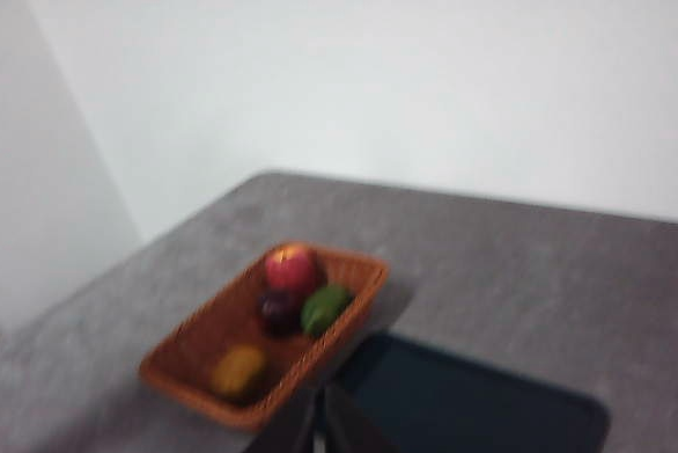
After going 200 millimeters forward, am I still short of the flat dark plate seen at column 483, row 429? Yes.
Is the flat dark plate seen at column 483, row 429 located at the right of the gripper, in this picture? Yes.
vertical offset of the flat dark plate seen at column 483, row 429 from the tool axis in the gripper frame? Nudge it 250 millimeters down.
